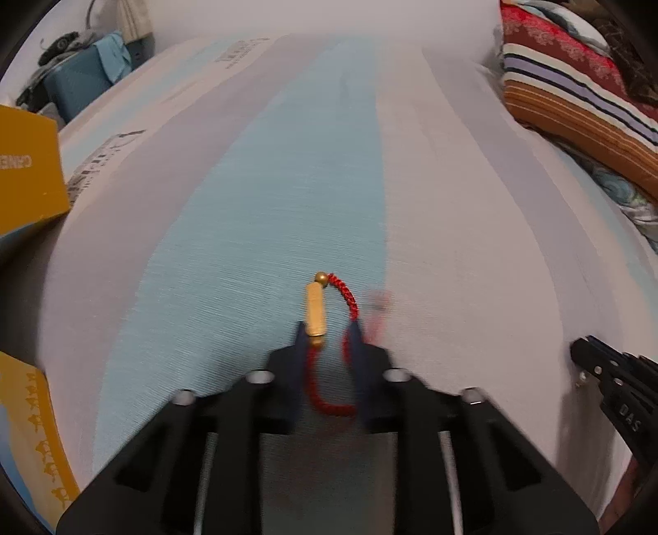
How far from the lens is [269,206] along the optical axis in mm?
165

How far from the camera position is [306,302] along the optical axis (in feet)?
0.407

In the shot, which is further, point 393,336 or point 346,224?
point 346,224

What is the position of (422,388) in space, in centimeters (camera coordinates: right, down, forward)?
(3.1, 3.8, 7.1)

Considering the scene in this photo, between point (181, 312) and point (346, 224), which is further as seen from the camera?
point (346, 224)

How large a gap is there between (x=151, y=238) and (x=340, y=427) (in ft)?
0.540

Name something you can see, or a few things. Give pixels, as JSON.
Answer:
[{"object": "red cord bracelet", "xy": [350, 296]}]

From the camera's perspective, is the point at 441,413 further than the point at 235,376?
No

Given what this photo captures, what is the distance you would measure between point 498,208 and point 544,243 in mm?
58

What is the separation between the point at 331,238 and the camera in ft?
0.500

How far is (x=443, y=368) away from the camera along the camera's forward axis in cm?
11.0

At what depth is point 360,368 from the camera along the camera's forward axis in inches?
3.34

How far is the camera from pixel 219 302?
0.124m

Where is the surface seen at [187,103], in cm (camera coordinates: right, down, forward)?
(-23.2, -27.7, 30.3)

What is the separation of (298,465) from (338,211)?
0.150 meters

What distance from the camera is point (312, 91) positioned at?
30.7 cm

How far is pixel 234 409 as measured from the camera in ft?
0.201

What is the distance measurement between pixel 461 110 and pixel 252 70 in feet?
1.383
